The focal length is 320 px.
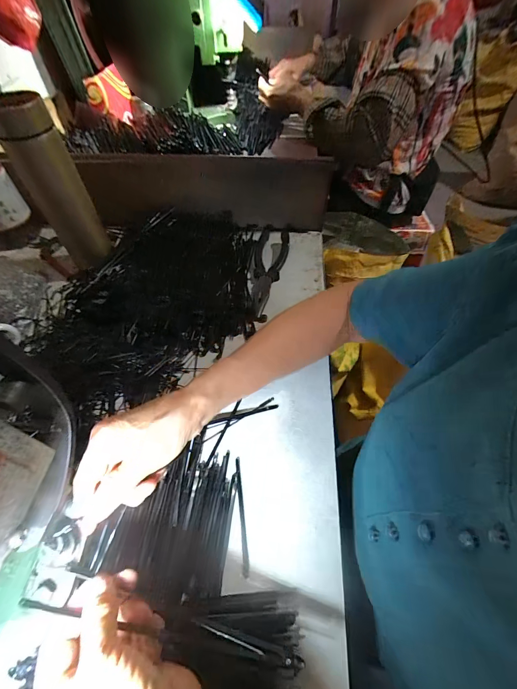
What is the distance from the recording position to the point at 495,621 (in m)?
0.164

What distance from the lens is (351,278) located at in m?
0.559

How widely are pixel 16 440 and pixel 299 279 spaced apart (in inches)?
15.75

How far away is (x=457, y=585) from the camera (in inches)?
7.27

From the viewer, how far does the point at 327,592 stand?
0.264 m

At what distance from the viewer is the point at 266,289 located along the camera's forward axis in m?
0.464

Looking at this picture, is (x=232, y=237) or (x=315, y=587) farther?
(x=232, y=237)

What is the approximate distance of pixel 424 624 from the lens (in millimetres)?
198

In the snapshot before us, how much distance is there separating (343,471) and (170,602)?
11.31 inches

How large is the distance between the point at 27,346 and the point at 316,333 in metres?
0.381

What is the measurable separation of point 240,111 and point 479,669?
103.2cm

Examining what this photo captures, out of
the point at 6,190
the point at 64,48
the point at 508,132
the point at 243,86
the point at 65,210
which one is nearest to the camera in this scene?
the point at 65,210

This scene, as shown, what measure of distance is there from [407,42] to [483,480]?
765mm

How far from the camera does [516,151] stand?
4.991ft

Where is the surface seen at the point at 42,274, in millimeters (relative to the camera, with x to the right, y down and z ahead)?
(-346, -112, 505)

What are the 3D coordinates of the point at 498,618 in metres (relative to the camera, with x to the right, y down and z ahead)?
(0.124, 0.141, 0.163)

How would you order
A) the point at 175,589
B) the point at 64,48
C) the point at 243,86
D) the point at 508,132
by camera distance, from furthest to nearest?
the point at 508,132, the point at 243,86, the point at 64,48, the point at 175,589

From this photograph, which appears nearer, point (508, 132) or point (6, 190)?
point (6, 190)

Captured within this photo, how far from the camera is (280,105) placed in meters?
0.758

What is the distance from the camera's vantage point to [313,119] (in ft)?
2.354

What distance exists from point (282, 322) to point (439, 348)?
0.475 feet

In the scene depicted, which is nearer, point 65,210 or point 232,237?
point 65,210

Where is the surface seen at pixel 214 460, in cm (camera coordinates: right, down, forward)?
(-4.5, 12.0, 32.6)
